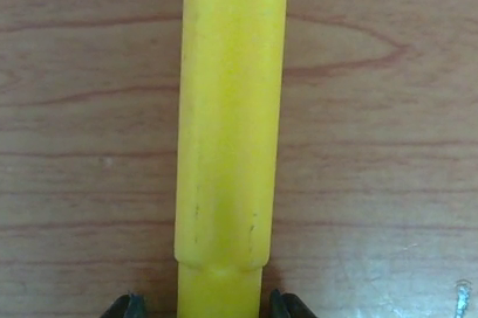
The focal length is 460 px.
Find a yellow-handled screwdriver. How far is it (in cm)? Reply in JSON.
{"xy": [229, 108], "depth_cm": 7.4}
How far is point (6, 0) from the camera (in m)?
0.09
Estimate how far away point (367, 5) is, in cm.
8.6
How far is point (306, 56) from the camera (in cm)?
8.7
